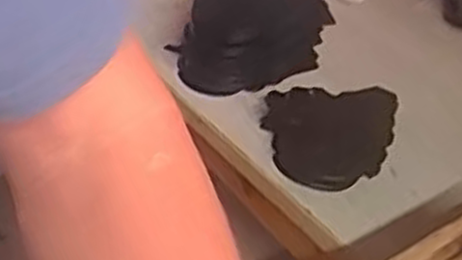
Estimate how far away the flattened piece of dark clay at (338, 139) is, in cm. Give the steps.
Edges: (260, 126), (395, 126)
Physical size ≈ 13.8 cm
Size in pixels = 395 - 260 = 135 px
Focal length ≈ 770 px
Depth = focal length · physical size / size in pixels = 770 · 13.8 / 135 = 78.7 cm
